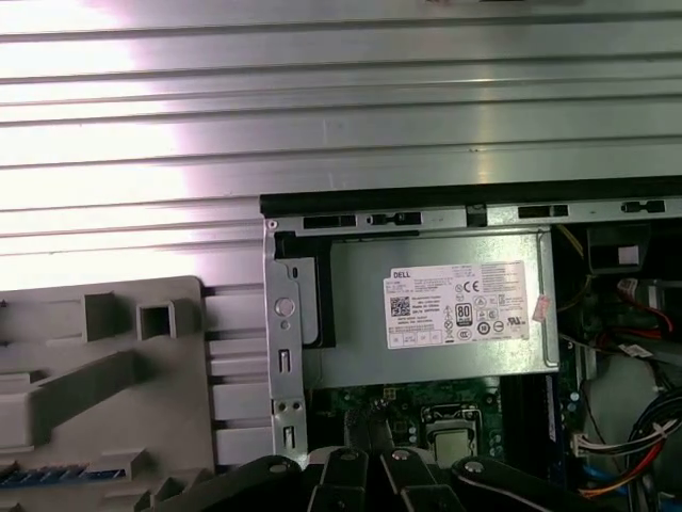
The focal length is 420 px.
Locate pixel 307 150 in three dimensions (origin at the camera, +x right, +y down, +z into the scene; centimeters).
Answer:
(-2.9, -10.1, 38.5)

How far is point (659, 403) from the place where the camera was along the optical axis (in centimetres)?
32.4

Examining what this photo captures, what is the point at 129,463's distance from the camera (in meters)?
0.341

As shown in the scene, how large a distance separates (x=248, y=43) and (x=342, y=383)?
0.322m

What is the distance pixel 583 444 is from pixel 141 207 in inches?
16.90

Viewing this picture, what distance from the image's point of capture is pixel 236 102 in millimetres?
384

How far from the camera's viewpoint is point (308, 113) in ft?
1.265

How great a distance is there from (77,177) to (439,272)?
33.8cm

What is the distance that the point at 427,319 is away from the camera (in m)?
0.225

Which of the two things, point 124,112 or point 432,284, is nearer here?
point 432,284

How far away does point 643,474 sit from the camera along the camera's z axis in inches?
12.59

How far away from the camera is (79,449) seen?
0.364m

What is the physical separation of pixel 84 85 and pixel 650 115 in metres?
0.528

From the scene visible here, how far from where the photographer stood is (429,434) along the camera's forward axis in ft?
1.177

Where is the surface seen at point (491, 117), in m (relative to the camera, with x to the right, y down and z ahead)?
(0.142, -0.134, 0.392)

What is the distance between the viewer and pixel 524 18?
0.393 meters

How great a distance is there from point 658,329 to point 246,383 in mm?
332

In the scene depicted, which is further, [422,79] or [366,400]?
[422,79]

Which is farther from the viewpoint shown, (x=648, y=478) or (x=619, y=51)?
(x=619, y=51)

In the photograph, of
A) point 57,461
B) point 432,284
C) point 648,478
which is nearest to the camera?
point 432,284

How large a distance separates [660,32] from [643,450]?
0.377m

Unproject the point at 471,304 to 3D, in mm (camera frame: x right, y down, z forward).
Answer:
(71, 23, 226)

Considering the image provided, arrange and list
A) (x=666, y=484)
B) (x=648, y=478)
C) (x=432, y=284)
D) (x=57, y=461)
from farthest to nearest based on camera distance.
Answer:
(x=666, y=484) > (x=57, y=461) > (x=648, y=478) > (x=432, y=284)
